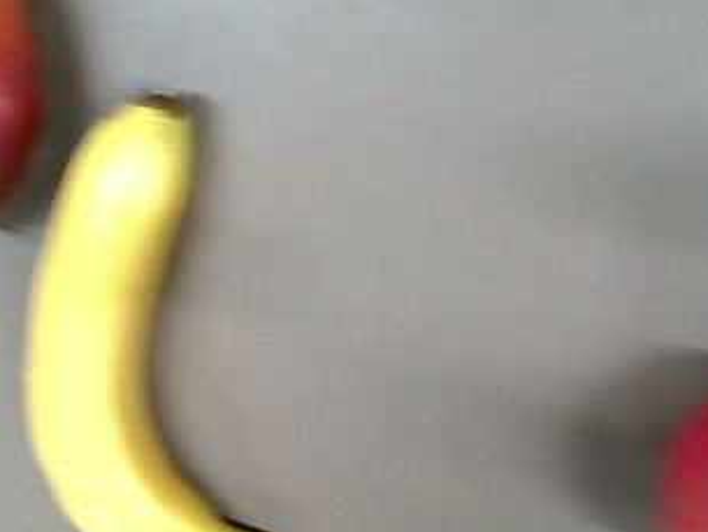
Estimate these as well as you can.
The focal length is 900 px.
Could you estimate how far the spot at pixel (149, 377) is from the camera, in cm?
36.1 centimetres

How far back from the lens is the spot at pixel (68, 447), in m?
0.330 metres

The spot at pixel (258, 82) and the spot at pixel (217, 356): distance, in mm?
107 millimetres

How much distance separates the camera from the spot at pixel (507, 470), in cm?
34.1 centimetres

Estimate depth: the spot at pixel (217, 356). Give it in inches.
13.9 inches

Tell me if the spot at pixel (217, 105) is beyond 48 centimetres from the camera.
no

